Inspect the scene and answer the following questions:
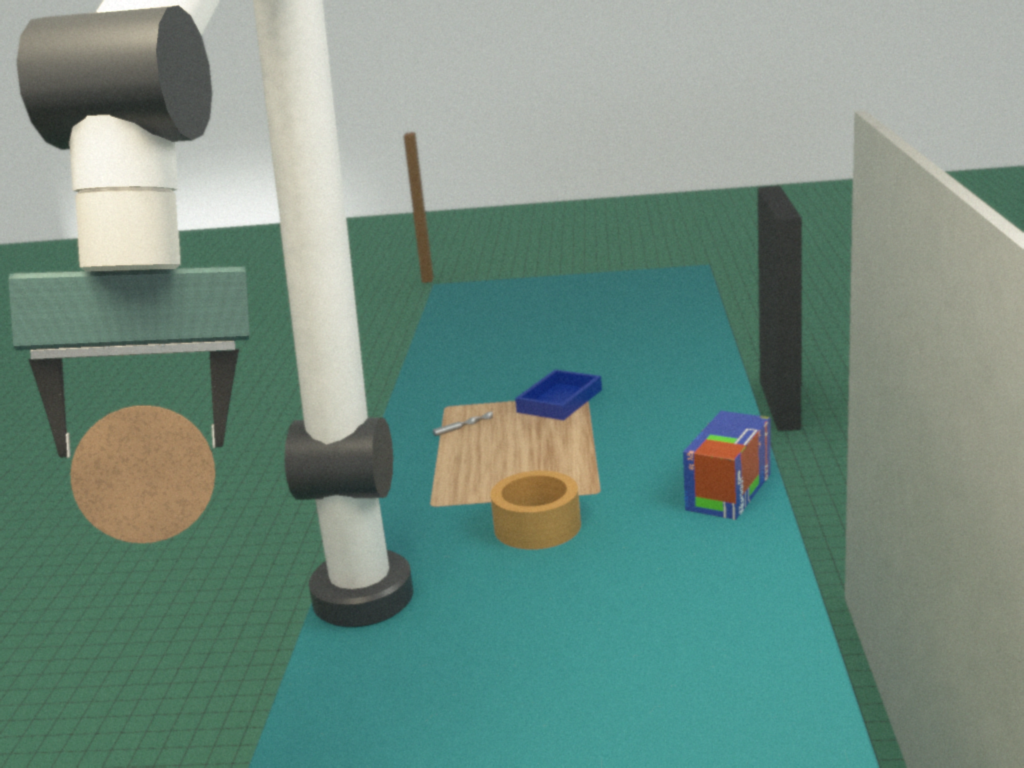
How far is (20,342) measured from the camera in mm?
729

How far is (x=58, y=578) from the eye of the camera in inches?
114.76

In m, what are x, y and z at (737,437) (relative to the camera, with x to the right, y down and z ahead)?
(0.262, 0.062, 1.362)

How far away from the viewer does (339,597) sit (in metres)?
1.202

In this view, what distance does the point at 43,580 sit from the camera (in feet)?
9.556

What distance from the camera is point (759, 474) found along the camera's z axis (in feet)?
4.578

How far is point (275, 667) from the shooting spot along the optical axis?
2.482 metres

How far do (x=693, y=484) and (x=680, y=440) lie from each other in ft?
0.653

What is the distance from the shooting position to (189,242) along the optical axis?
593.3cm

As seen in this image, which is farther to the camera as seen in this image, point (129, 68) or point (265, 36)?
point (265, 36)

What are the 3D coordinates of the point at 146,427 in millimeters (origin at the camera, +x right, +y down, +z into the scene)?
(-237, 28, 761)

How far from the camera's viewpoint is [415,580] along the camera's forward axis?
1285mm

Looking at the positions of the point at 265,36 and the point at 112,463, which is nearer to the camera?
the point at 112,463

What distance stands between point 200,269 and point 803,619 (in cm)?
69.9

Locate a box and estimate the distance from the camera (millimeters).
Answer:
[727,464], 1318 millimeters

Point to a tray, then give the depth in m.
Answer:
(558, 394), 1.717 m

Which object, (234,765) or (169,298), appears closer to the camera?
(169,298)

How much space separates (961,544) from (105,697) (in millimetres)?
1735

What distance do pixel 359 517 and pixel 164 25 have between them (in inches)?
23.54
